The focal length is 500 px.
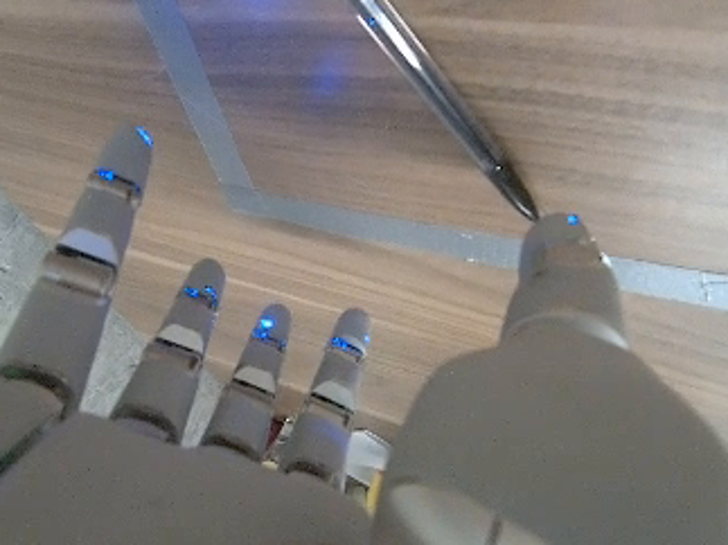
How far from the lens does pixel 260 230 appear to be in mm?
274

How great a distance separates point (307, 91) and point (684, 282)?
6.09 inches

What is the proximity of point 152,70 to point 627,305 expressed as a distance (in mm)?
217

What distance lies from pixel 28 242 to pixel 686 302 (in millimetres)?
429

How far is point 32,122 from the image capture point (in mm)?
269

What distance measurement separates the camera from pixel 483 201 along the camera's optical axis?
20.2 cm

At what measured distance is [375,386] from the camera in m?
0.39

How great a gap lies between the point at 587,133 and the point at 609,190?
0.93 inches

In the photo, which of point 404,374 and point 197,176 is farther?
point 404,374

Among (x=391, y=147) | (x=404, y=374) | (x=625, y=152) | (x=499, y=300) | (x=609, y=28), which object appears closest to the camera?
(x=609, y=28)

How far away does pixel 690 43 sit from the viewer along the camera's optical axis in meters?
0.14

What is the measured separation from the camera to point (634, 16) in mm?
137

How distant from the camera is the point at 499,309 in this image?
0.25 metres

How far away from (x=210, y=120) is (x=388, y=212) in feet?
0.28

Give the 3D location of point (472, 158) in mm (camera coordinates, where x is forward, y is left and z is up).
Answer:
(187, -38, 36)

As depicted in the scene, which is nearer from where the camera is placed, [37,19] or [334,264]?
[37,19]

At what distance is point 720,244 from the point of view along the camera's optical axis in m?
0.18

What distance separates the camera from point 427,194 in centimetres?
21.0

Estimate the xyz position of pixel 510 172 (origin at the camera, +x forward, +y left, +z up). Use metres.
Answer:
(0.185, -0.050, 0.031)

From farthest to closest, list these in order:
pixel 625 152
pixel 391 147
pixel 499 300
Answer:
pixel 499 300, pixel 391 147, pixel 625 152

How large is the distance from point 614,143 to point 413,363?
0.20 meters

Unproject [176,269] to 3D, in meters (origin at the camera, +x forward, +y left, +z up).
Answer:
(0.351, 0.135, 0.002)

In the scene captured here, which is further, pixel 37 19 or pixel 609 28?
pixel 37 19
